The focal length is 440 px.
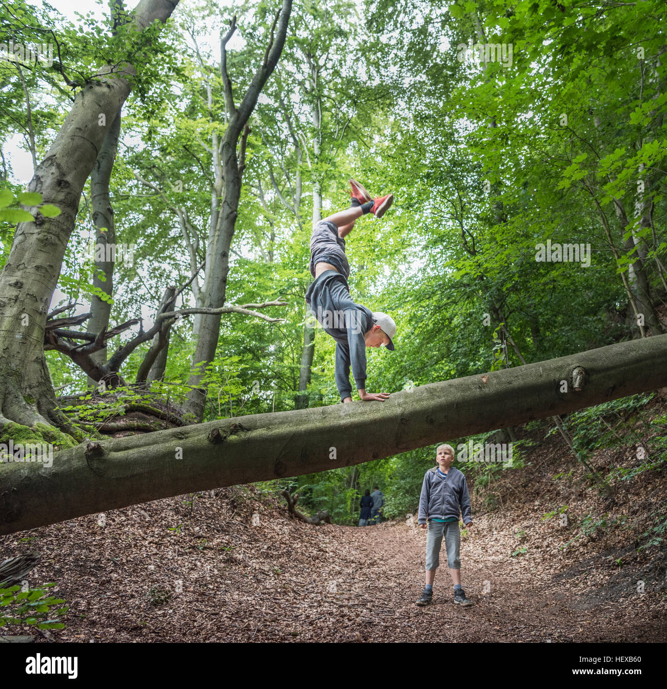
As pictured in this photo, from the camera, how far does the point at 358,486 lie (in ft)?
93.8

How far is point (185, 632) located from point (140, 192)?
1892 cm

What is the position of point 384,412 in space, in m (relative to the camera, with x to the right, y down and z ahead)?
(0.31, 0.42, 2.69)

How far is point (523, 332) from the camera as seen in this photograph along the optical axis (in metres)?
10.5

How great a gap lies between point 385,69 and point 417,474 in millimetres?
14861

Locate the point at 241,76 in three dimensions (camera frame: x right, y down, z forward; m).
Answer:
(-3.54, -10.35, 16.97)

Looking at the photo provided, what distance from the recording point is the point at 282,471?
261 cm

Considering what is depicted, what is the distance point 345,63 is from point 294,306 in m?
9.92

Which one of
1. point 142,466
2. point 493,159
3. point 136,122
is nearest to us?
point 142,466

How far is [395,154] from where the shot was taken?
12109mm

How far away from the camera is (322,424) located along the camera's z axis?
8.67 feet

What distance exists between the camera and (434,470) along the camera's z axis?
5.36m

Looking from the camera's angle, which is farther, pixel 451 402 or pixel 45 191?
pixel 45 191

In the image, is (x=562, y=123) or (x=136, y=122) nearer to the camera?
(x=562, y=123)

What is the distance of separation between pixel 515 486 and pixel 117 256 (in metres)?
15.5

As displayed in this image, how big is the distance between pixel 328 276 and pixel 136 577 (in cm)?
349

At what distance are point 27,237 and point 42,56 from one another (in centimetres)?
290

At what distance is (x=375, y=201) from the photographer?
3.87m

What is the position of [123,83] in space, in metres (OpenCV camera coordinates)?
(-2.58, -3.20, 5.38)

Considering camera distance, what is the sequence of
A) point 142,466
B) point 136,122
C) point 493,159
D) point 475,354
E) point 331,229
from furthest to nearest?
point 136,122 → point 475,354 → point 493,159 → point 331,229 → point 142,466

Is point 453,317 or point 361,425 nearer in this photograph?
point 361,425

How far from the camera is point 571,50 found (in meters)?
3.87

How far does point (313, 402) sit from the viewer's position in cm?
1413
